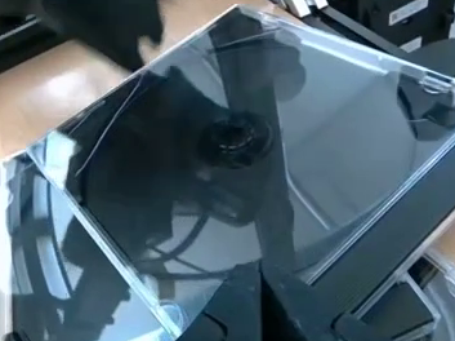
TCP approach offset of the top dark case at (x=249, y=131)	82 millimeters
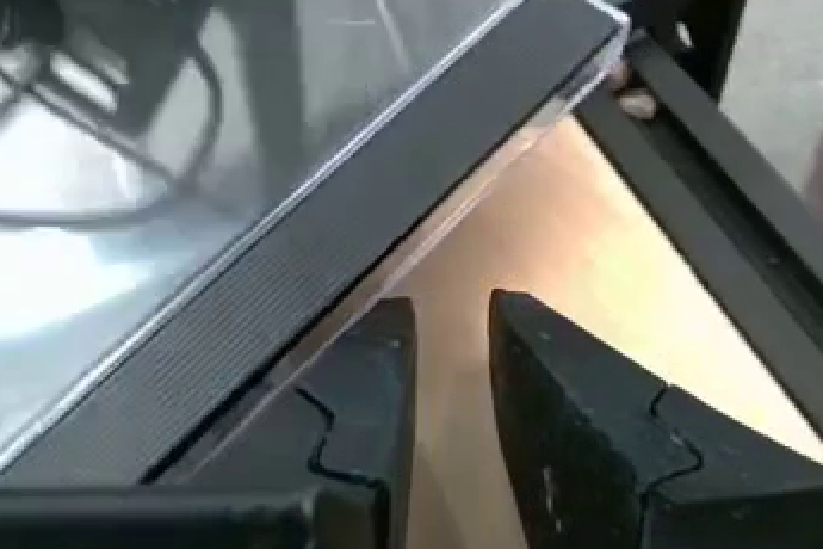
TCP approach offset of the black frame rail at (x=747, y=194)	10 millimeters
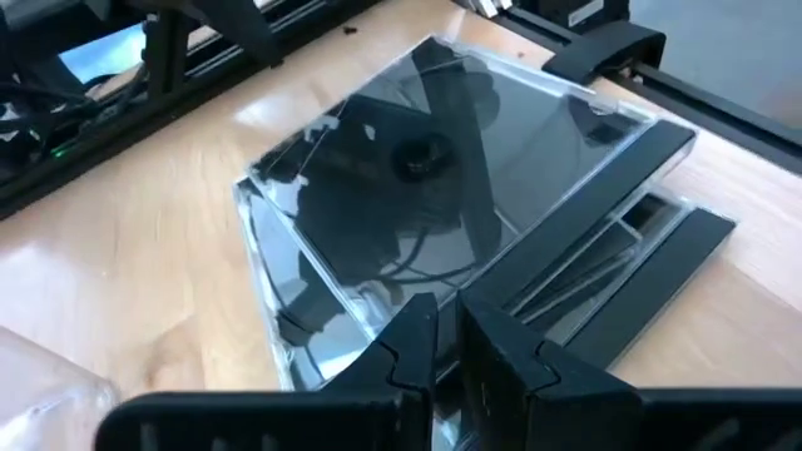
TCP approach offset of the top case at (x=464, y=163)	81 millimeters
